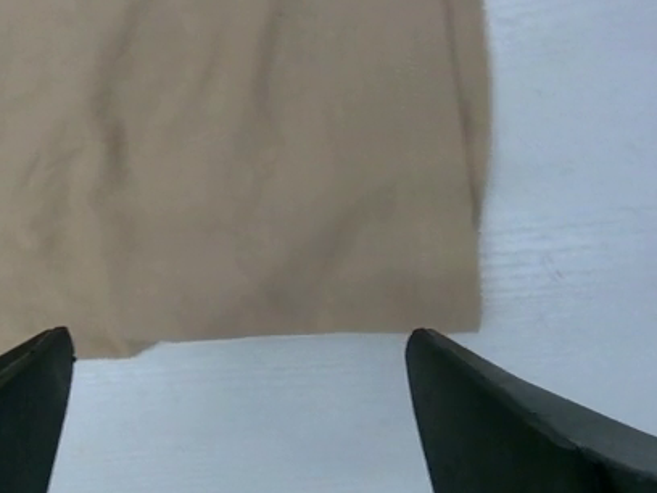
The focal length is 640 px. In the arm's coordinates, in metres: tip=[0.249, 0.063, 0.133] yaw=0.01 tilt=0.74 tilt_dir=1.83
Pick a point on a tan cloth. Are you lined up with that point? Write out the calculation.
Tan cloth: pixel (137, 108)
Spot straight below the gripper: (308, 263)
Offset right in the picture ≈ -0.073 m
Offset up in the picture ≈ 0.066 m
Picture right, in the arm's axes = (cos(yaw), sin(yaw)) = (cos(0.01), sin(0.01)) = (1.000, 0.010)
Picture up, in the arm's axes = (-sin(yaw), cos(yaw)) = (-0.010, 1.000)
Move = offset right × picture right + offset up × picture up = -0.073 × (1.000, 0.010) + 0.066 × (-0.010, 1.000) = (-0.074, 0.065) m
Target = tip + move = (0.249, 0.063) + (-0.074, 0.065) = (0.175, 0.128) m
Distance to move = √((-0.074)² + 0.065²) = 0.098 m
Lined up (within 0.02 m)? 0.098 ≥ 0.02, so no
